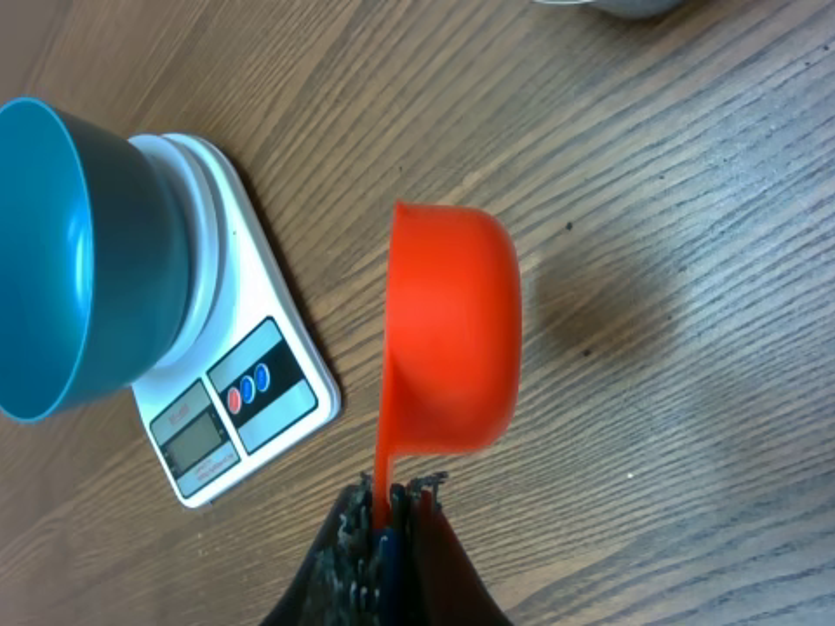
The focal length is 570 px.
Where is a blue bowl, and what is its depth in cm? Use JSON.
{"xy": [72, 228], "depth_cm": 36.5}
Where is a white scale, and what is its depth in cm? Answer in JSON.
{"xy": [239, 393], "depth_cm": 31.7}
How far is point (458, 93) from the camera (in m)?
0.257
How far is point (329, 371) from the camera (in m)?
0.295
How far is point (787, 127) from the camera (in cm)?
18.5
